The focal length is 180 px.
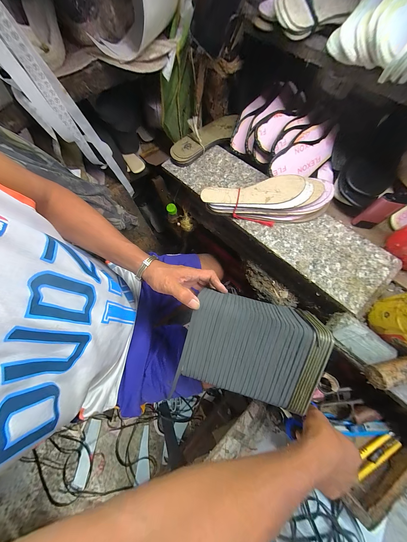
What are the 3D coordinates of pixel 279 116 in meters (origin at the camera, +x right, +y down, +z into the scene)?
(0.171, -0.346, 0.408)

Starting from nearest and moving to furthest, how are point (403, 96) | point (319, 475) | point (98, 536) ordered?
point (98, 536) < point (319, 475) < point (403, 96)

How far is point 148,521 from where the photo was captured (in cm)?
16.6

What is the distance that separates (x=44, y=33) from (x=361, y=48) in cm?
58.7

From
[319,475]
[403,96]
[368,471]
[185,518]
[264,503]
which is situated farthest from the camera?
[368,471]

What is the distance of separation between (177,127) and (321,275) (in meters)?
0.570

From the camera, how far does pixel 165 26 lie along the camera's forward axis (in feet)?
1.427

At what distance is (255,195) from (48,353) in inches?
18.09

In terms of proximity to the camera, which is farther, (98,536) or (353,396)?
(353,396)

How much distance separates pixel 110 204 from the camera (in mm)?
563

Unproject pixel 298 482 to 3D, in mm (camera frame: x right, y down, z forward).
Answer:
(116, 258, 222)

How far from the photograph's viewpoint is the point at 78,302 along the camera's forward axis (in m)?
0.289

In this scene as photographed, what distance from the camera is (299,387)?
298 millimetres

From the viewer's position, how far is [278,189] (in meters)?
0.397

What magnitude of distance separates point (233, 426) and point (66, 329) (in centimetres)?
43.7

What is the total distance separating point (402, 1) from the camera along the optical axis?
25.7 cm

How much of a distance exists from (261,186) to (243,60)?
309 millimetres

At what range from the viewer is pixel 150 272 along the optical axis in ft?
1.098

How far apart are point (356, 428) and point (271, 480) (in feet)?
1.015

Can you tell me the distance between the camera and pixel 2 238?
0.194m

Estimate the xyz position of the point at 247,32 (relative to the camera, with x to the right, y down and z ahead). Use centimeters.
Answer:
(8.9, -48.0, 36.7)

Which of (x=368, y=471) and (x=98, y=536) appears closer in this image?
(x=98, y=536)
